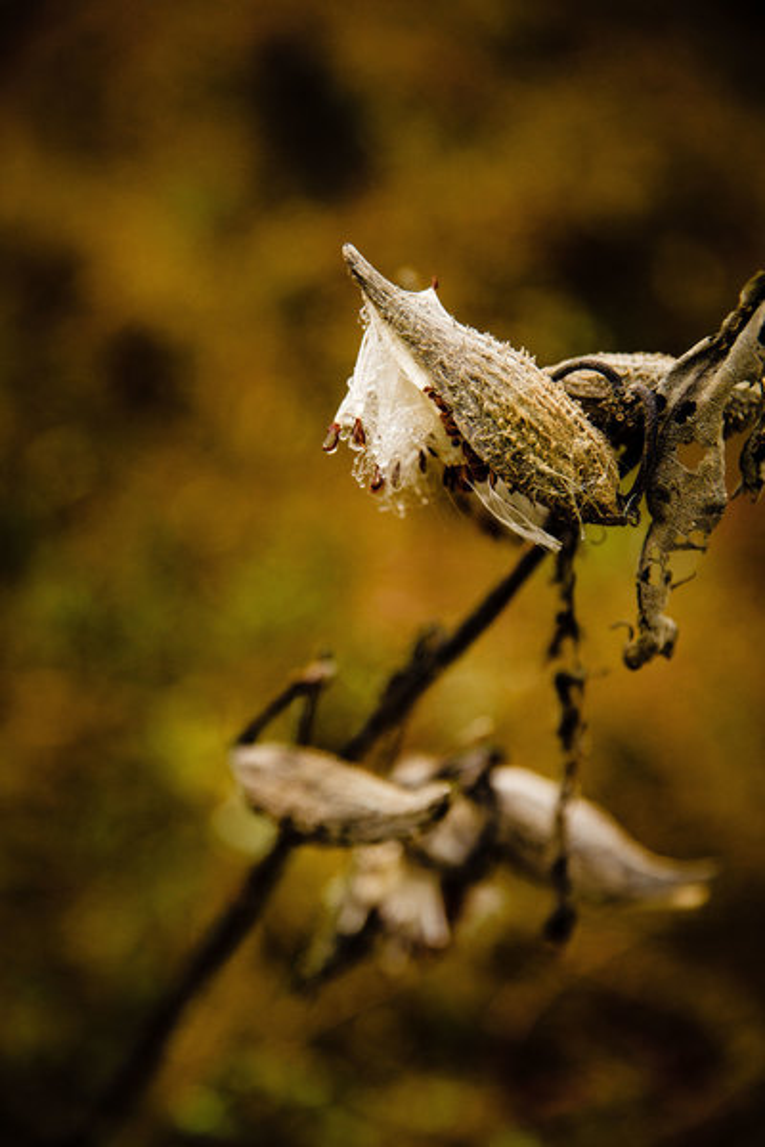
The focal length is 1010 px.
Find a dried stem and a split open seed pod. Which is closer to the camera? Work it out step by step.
Dried stem: at (568, 735), depth ≈ 26.1 cm
Split open seed pod: at (467, 417), depth ≈ 21.4 cm
Compare the depths: 21.4 < 26.1
Closer to the camera: split open seed pod
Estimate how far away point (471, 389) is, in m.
0.214
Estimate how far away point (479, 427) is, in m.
0.213
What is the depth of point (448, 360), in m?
0.215
